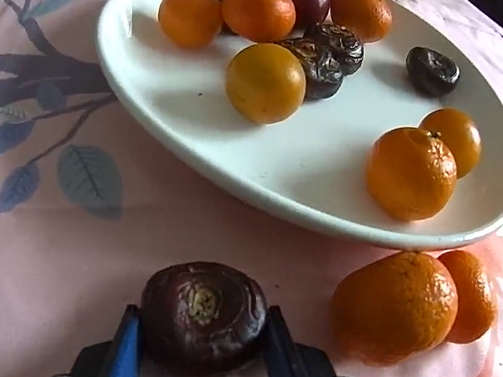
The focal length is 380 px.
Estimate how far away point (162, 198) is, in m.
0.154
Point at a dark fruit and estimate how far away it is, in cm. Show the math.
Location: (202, 313)
Endpoints: (141, 319), (265, 319)
Span in pixels = 265 - 141 = 124 px
Real span ≈ 3.8 cm
Depth = focal length × real span / span in pixels = 380 × 3.8 / 124 = 11.6 cm
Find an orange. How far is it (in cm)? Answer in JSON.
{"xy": [395, 307], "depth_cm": 10.1}
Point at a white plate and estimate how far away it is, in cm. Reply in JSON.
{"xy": [299, 167], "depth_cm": 16.3}
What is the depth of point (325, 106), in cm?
19.1
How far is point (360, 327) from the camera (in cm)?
10.5
